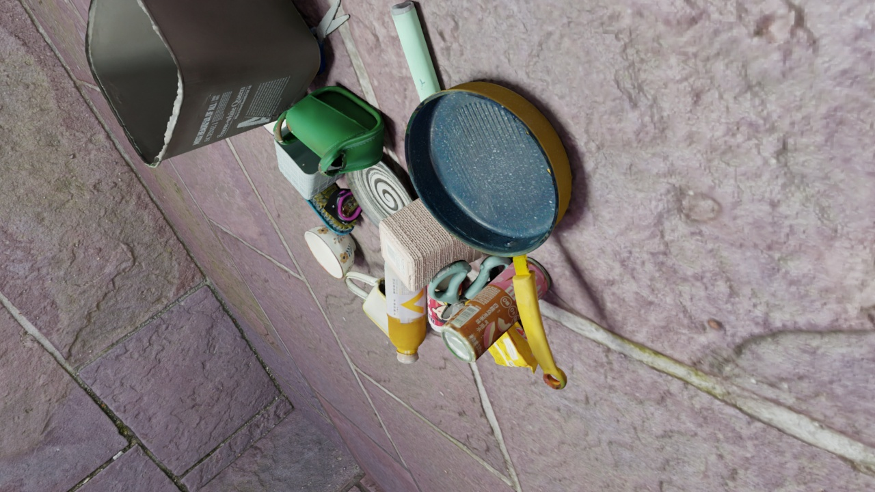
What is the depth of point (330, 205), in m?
1.091
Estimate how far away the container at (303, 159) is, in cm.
100.0
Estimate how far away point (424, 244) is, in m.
0.772
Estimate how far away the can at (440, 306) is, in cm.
99.3
